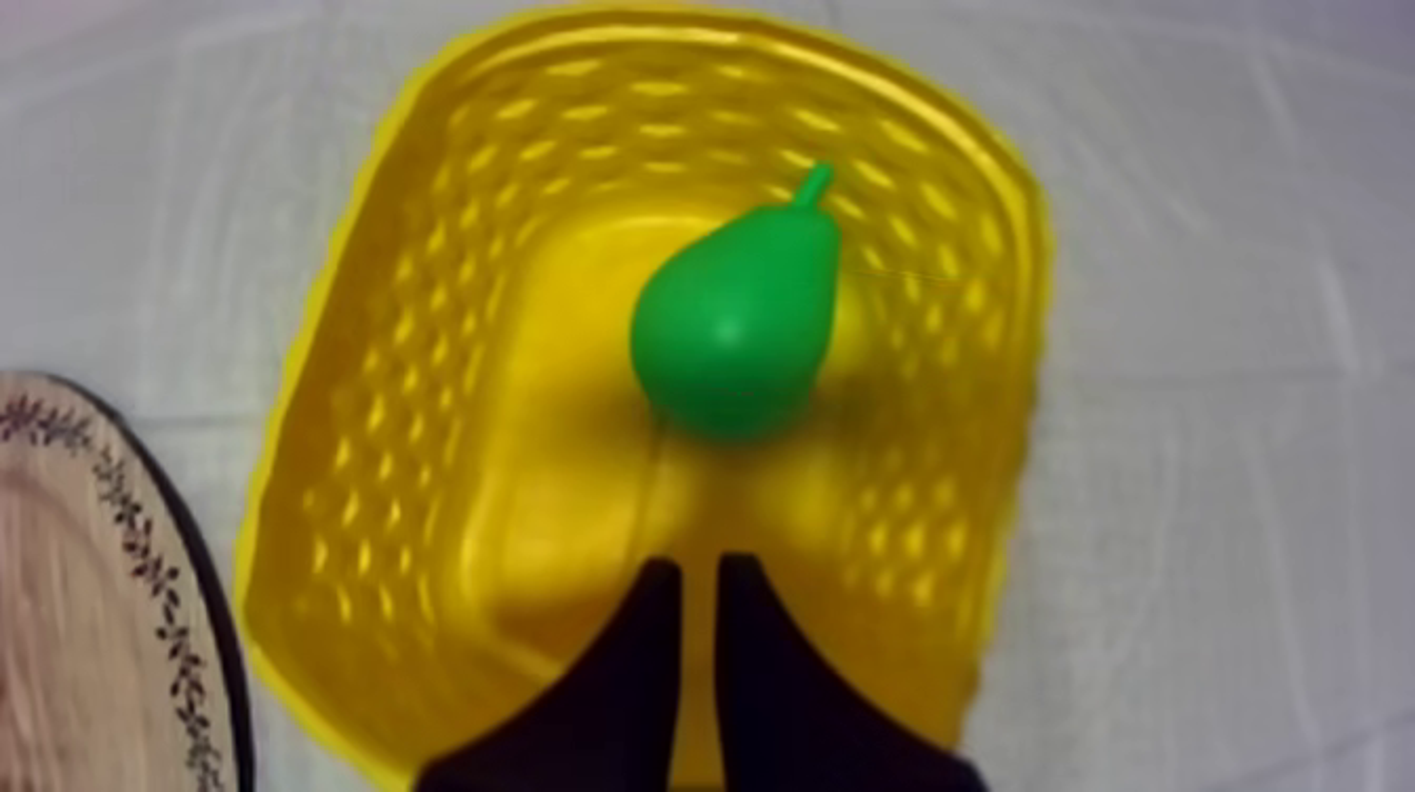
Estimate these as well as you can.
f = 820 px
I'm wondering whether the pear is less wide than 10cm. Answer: yes
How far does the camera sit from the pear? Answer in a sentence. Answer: The pear has a depth from the camera of 23.8cm.
